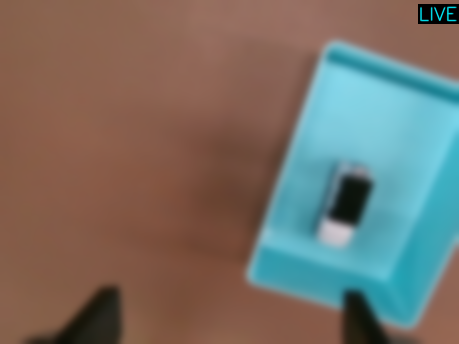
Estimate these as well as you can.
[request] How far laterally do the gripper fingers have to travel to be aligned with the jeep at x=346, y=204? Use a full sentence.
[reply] The left-right offset of the jeep at x=346, y=204 with respect to the end effector is 0.131 meters right.
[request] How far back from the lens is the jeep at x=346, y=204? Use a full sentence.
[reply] Measured from the camera, the jeep at x=346, y=204 is 0.515 meters away.
